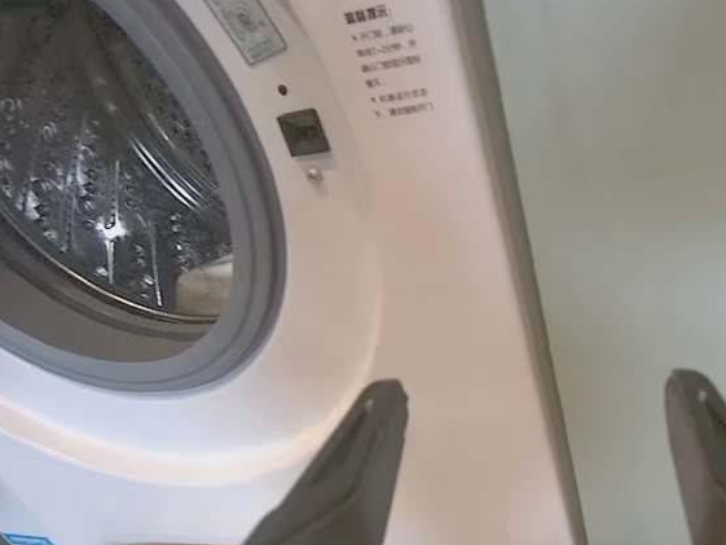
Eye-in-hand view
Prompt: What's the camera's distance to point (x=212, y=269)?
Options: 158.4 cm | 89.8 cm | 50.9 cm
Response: 50.9 cm

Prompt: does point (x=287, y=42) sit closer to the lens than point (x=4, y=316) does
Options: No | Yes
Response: Yes

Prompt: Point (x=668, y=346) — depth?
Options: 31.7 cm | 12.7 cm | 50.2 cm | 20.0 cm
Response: 31.7 cm

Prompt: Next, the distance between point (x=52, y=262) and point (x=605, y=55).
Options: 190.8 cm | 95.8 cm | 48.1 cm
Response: 48.1 cm

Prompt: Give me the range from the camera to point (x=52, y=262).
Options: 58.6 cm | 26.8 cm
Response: 58.6 cm

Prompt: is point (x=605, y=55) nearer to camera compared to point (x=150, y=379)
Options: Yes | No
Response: Yes

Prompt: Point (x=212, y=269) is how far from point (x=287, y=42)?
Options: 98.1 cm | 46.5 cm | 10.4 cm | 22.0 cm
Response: 22.0 cm

